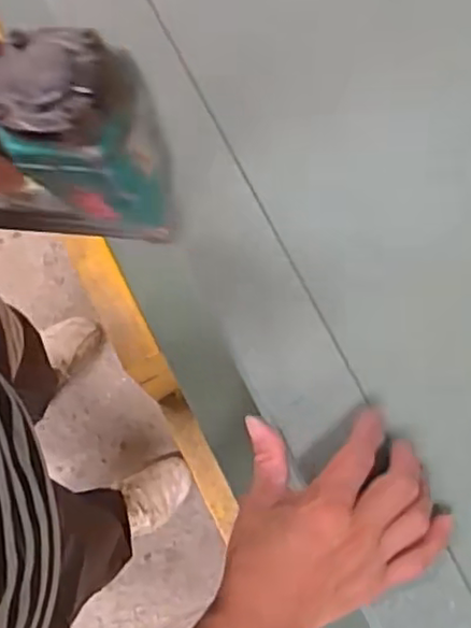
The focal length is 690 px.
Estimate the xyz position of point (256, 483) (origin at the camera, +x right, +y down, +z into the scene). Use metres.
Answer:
(0.013, 0.108, 0.431)

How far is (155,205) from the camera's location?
0.358 m

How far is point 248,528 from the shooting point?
1.330 feet

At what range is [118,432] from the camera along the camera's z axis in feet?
4.040

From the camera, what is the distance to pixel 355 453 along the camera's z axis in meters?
0.415

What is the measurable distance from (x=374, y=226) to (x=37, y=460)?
0.426 metres

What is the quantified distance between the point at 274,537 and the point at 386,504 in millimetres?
69

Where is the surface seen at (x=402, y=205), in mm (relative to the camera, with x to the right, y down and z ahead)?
(174, -110, 722)

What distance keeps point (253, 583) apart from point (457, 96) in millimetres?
497

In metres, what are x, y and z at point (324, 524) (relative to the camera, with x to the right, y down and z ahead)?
(0.050, 0.120, 0.383)

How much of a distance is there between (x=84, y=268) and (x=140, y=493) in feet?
1.912

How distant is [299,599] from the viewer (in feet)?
1.287

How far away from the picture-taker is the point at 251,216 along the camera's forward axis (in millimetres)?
514

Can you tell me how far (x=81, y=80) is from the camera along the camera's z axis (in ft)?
0.993

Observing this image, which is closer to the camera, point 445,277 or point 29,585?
point 29,585

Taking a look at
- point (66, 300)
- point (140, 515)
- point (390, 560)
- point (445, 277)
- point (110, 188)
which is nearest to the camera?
point (110, 188)

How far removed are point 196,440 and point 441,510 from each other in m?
0.427

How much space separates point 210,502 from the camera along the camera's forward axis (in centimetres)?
81.4

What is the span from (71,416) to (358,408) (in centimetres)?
89.7

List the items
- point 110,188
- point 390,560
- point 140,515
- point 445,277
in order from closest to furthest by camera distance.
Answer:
point 110,188 → point 390,560 → point 445,277 → point 140,515

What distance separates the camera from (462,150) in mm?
686

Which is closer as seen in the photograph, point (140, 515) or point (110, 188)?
point (110, 188)

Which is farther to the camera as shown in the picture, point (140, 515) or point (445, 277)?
point (140, 515)
